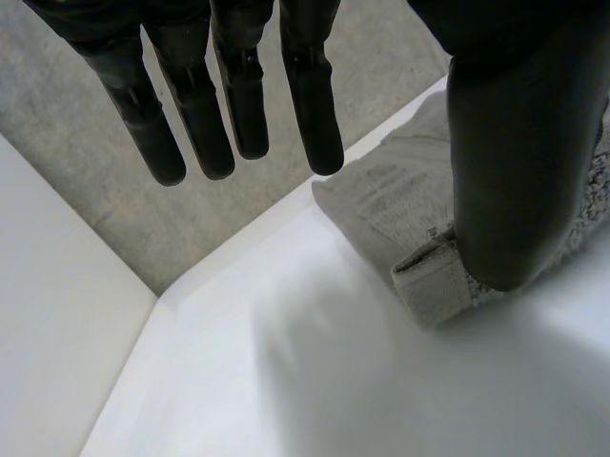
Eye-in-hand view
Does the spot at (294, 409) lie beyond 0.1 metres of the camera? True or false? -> True
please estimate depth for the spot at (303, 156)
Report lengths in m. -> About 0.566 metres
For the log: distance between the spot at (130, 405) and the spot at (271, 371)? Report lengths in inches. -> About 6.2 inches
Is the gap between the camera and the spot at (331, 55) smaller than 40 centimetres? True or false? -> False
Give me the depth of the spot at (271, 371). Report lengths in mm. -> About 208 millimetres
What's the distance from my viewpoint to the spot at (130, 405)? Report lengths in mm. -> About 292 millimetres
